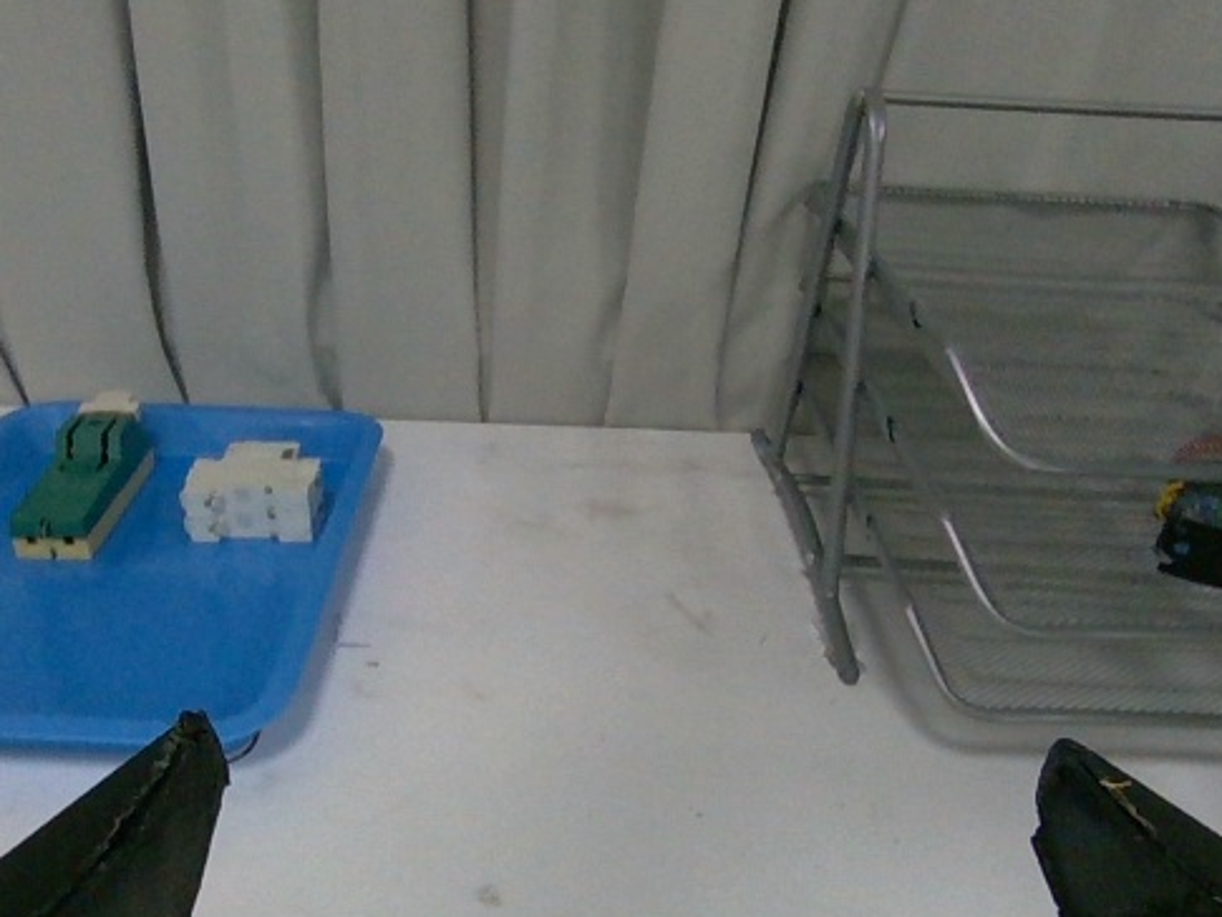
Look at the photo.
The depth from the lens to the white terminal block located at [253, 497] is 0.594 m.
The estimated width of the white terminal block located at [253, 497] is 0.081 m.
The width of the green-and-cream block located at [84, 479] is 0.051 m.
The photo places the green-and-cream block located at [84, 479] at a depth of 0.604 m.
